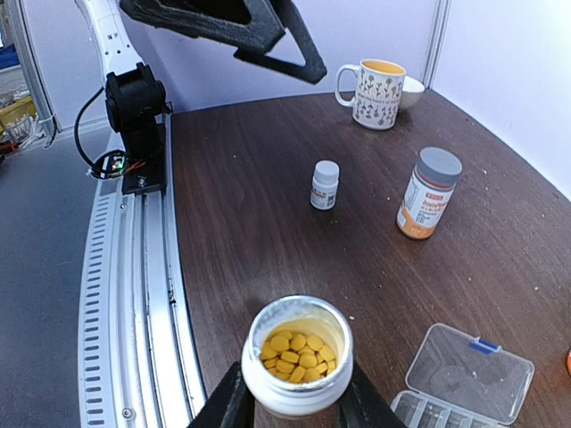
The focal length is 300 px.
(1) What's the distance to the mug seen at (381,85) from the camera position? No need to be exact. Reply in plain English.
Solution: The camera sees the mug seen at (381,85) at a depth of 19 inches.
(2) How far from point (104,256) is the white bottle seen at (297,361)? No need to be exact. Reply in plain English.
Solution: Taking depth into account, the white bottle seen at (297,361) and point (104,256) are 14 inches apart.
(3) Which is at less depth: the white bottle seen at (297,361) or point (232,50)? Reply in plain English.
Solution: The nearer to the camera, of the white bottle seen at (297,361) and point (232,50), is the white bottle seen at (297,361).
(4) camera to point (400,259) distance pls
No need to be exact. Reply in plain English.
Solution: Measured from the camera, point (400,259) is 13 inches away.
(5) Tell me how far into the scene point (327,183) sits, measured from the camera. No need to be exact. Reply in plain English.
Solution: In this image, the depth of point (327,183) is roughly 14 inches.
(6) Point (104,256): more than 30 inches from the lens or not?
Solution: no
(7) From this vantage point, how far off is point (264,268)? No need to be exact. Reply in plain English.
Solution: In this image, the depth of point (264,268) is roughly 13 inches.
